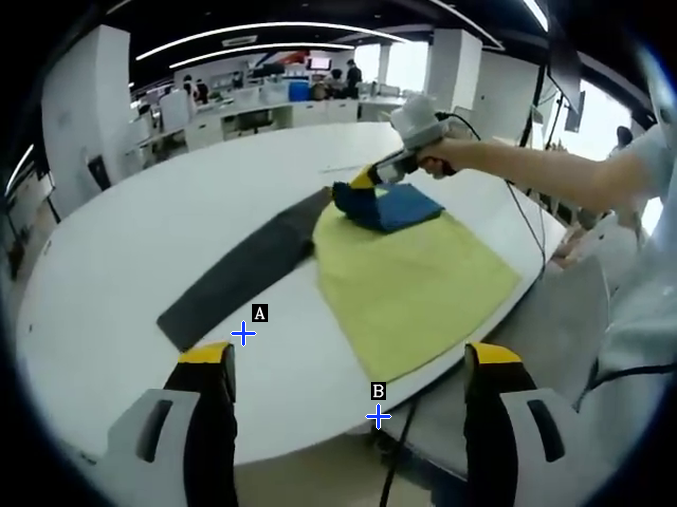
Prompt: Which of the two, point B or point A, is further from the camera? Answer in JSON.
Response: {"result": "point A"}

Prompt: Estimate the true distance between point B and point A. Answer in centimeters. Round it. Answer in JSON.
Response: {"result_cm": 20}

